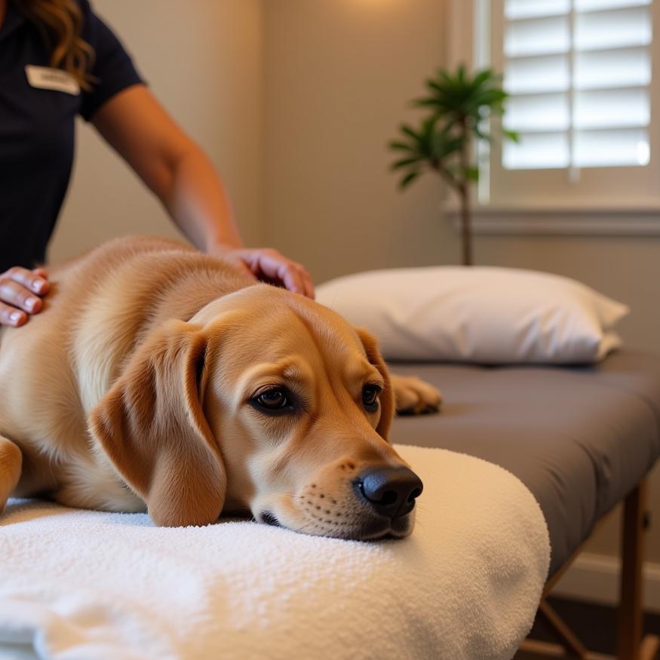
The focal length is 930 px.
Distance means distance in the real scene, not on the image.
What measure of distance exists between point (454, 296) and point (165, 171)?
72 centimetres

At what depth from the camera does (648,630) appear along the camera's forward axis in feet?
8.79

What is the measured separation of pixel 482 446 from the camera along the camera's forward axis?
1.20 meters

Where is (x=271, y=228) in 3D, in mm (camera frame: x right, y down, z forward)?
(-229, -392, 3615)

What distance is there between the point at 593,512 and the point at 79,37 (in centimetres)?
124

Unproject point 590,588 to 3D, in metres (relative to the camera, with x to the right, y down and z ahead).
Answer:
(0.83, 0.83, 2.97)

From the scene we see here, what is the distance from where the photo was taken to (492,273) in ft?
7.18

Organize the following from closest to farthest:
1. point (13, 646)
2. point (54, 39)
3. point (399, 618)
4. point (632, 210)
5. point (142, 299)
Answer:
point (13, 646), point (399, 618), point (142, 299), point (54, 39), point (632, 210)

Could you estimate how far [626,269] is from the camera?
2.93 metres

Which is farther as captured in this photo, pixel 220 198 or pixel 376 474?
pixel 220 198

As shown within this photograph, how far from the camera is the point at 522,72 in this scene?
119 inches

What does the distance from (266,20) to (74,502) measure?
2866mm

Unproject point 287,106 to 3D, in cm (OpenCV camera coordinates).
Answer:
(-16, -84, 351)

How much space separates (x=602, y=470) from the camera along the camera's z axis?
1325 millimetres

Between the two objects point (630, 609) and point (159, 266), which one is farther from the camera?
point (630, 609)

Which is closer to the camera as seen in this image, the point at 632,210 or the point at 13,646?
the point at 13,646

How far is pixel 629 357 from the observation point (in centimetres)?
218

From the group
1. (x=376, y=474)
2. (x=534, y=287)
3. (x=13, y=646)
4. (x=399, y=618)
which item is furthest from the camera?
(x=534, y=287)

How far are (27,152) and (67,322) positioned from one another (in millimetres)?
664

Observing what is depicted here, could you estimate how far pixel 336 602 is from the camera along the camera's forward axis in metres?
0.64

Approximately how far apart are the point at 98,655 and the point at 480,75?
2.51 m

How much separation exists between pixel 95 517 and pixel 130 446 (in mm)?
90

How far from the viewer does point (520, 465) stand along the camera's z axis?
44.3 inches
